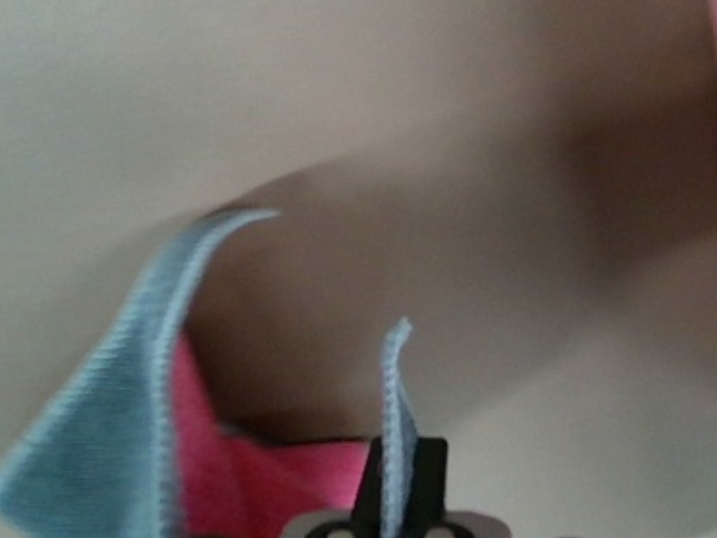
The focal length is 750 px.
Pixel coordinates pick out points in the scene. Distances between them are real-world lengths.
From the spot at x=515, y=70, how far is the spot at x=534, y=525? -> 186 mm
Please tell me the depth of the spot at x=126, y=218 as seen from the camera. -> 227 mm
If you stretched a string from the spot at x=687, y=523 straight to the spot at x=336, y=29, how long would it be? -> 245 mm
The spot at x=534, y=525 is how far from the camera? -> 299 mm
